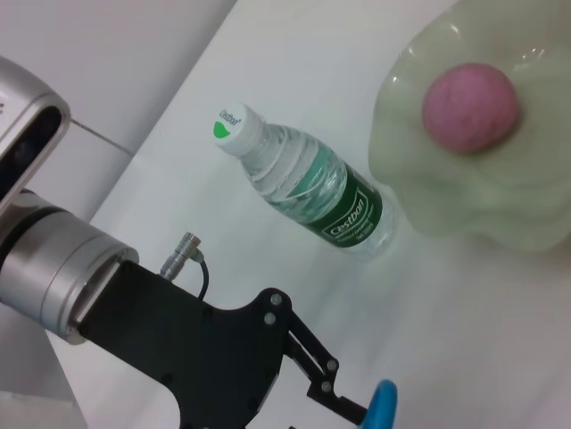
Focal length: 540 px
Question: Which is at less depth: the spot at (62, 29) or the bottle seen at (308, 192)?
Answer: bottle seen at (308, 192)

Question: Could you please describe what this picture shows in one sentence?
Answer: A black robotic gripper with a blue fingertip reaches over a white surface holding a clear water bottle with a green label and a pale green dish with a round pink object in it.

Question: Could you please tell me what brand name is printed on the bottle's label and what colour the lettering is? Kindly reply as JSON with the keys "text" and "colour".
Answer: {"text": "C'estbon", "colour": "white"}

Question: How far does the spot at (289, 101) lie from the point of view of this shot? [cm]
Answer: 59.9

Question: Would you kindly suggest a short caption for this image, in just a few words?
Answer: Robot gripper near bottle and dish

